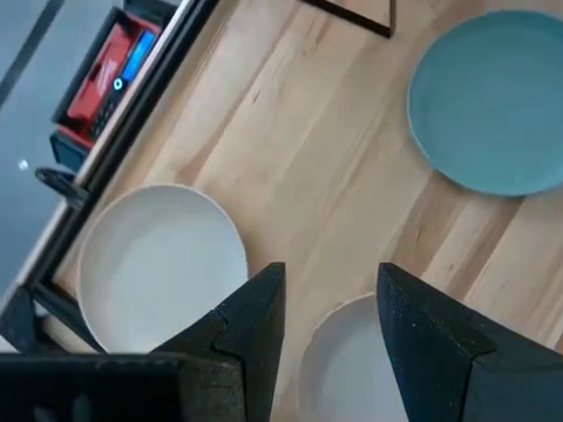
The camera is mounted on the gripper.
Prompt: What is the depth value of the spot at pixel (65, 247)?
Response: 46.8 cm

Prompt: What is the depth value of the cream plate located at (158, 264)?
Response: 44.1 cm

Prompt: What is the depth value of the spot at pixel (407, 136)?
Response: 39.1 cm

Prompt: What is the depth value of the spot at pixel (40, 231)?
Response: 153.0 cm

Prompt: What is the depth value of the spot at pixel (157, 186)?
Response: 42.8 cm

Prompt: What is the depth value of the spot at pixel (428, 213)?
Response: 37.6 cm

